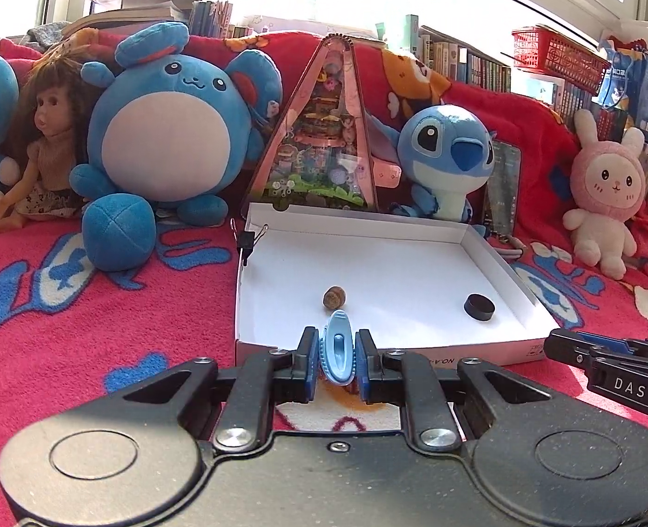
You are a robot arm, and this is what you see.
Estimate the camera's range to the red cartoon-print blanket at (85,321). approximately 24.1 cm
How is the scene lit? Bright daylight from behind
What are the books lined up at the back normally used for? They are normally used for reading.
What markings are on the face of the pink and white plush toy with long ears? It has small dark eyes and thin whisker-like lines on a pale face.
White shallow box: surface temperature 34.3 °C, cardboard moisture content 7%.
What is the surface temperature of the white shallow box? The surface temperature of the white shallow box is 34.3 °C.
What depth does the camera see the light blue hair clip at (338,353) at? approximately 14.0 cm
